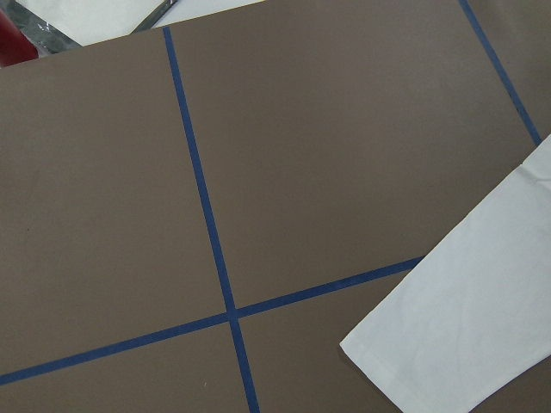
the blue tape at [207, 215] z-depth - 466 mm
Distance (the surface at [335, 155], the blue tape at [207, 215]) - 169 mm
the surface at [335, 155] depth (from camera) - 482 mm
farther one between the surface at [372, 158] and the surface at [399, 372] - The surface at [372, 158]
